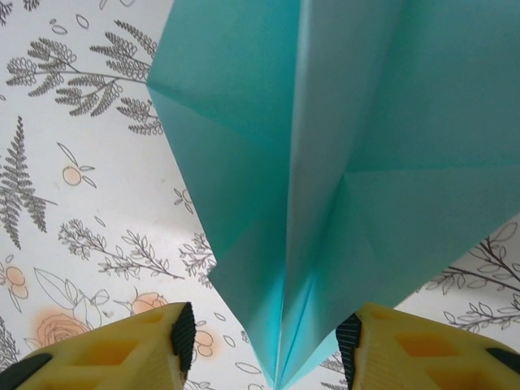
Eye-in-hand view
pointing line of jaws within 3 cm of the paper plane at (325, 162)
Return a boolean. False
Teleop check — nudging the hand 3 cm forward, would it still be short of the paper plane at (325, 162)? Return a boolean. False
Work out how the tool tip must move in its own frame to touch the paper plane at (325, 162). Right by 1.6 cm, up by 4.3 cm, forward by 1.4 cm
